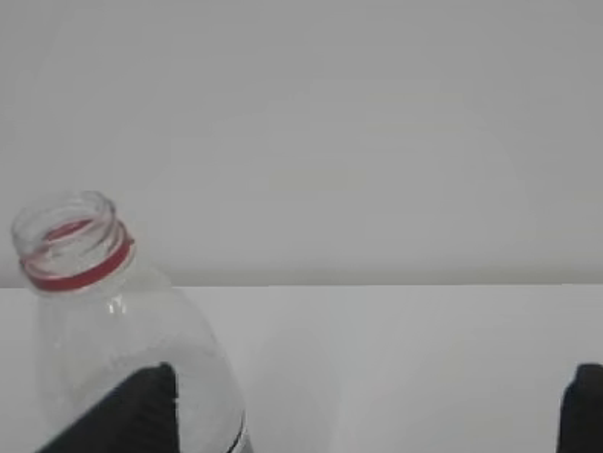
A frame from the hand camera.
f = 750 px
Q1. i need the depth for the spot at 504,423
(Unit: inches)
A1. Its depth is about 15.7in.

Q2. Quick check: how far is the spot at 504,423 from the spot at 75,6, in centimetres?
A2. Close to 33.2cm.

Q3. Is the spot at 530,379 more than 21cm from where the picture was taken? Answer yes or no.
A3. Yes.

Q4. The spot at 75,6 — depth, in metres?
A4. Around 0.437m.

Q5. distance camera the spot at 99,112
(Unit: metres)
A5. Somewhere near 0.482m.

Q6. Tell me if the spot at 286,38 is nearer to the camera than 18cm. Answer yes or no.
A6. No.

